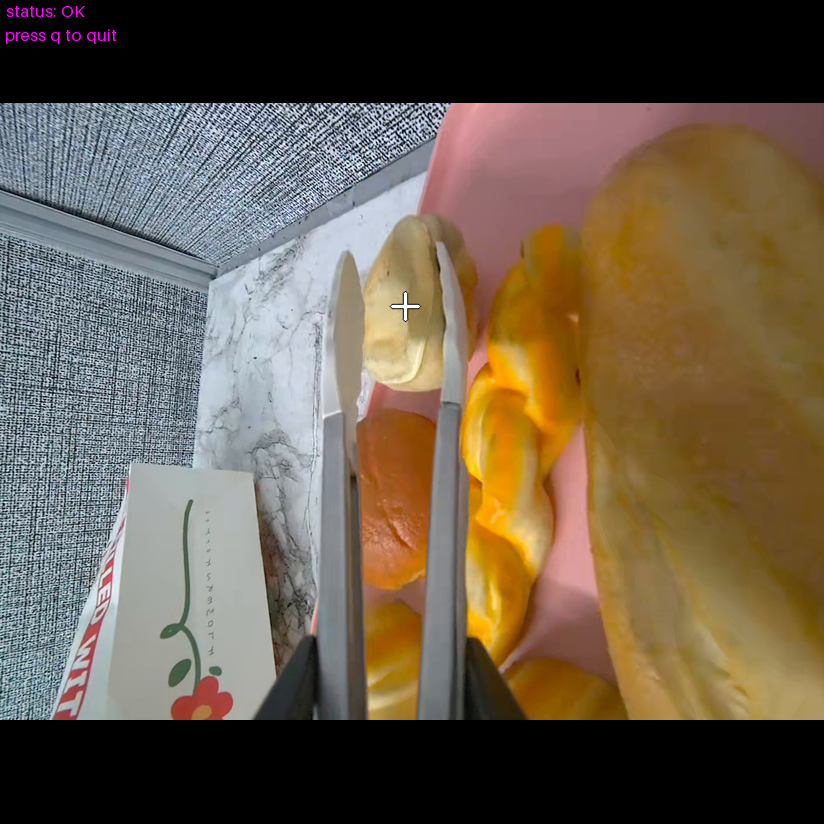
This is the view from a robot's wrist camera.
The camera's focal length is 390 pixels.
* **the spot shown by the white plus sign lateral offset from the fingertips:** 0.7 cm to the right
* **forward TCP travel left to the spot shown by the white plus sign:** 11.2 cm
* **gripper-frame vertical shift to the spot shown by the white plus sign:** 5.9 cm up
